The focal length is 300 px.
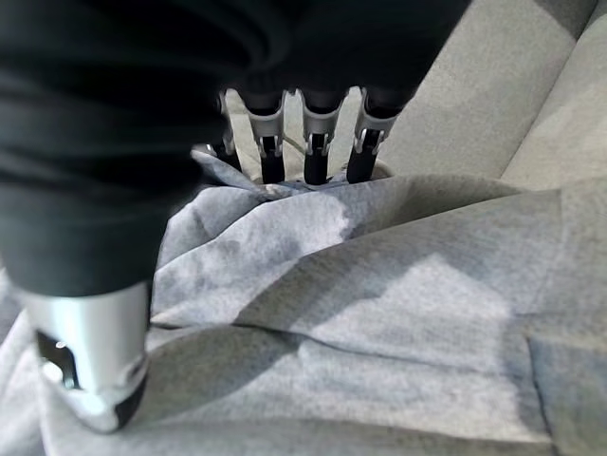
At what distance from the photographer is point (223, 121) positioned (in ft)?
0.199

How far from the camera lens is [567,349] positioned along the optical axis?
2.96 inches

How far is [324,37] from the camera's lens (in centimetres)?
6.1

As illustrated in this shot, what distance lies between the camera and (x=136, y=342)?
0.223 feet

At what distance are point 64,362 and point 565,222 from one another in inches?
5.25

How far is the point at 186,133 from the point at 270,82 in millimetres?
30

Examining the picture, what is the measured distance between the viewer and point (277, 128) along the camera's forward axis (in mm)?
141

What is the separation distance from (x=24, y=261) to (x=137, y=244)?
17mm

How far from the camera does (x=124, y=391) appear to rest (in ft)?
0.238

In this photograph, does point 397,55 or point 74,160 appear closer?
point 74,160

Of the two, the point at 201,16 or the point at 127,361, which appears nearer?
the point at 201,16

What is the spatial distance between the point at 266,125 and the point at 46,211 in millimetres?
105

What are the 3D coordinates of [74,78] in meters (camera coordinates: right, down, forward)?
(-0.028, -0.022, 0.040)

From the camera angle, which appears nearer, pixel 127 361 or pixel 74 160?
pixel 74 160

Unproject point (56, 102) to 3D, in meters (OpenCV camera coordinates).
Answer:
(-0.031, -0.019, 0.040)

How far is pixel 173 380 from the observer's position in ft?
0.286

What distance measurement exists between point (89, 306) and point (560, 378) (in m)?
0.109

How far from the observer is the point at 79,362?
0.204ft

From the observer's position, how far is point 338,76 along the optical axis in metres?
0.074

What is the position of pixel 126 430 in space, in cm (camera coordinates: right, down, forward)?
(-4.3, 5.0, 8.0)

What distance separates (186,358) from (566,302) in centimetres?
10.8
